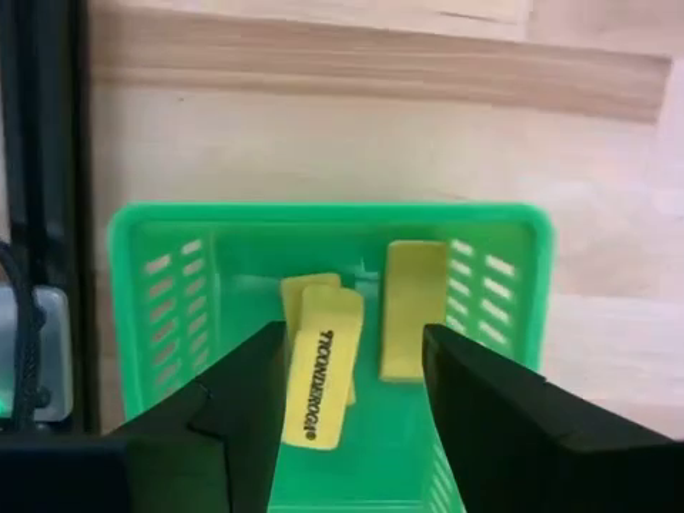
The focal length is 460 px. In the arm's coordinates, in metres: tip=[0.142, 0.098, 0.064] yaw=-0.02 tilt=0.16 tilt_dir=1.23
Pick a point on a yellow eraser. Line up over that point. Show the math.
Yellow eraser: pixel (327, 344)
Going straight down, the gripper lands at: (335, 286)
Gap right in the image ~ -0.003 m
Gap up in the image ~ -0.018 m
Image right, in the arm's axes = (cos(yaw), sin(yaw)) = (cos(-0.02), sin(-0.02)) = (1.000, -0.020)
Image up, in the arm's axes = (-sin(yaw), cos(yaw)) = (0.020, 1.000)
Move = gap right * image right + gap up * image up = -0.003 * (1.000, -0.020) + (-0.018) * (0.020, 1.000) = (-0.003, -0.018) m
Target = tip + move = (0.142, 0.098) + (-0.003, -0.018) = (0.139, 0.080) m
Length of the move = sqrt((-0.003)**2 + (-0.018)**2) = 0.018 m
Lined up before the move (within 0.02 m)? 0.018 < 0.02, so yes
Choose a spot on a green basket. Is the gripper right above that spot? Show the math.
Green basket: pixel (203, 257)
Going straight down, the gripper lands at: (335, 286)
Gap right in the image ~ -0.047 m
Gap up in the image ~ 0.009 m
Image right, in the arm's axes = (cos(yaw), sin(yaw)) = (cos(-0.02), sin(-0.02)) = (1.000, -0.020)
Image up, in the arm's axes = (-sin(yaw), cos(yaw)) = (0.020, 1.000)
Move = gap right * image right + gap up * image up = -0.047 * (1.000, -0.020) + 0.009 * (0.020, 1.000) = (-0.047, 0.010) m
Target = tip + move = (0.142, 0.098) + (-0.047, 0.010) = (0.095, 0.108) m
Length of the move = sqrt((-0.047)**2 + 0.010**2) = 0.048 m
Lined up (within 0.02 m)? 0.048 >= 0.02, so no
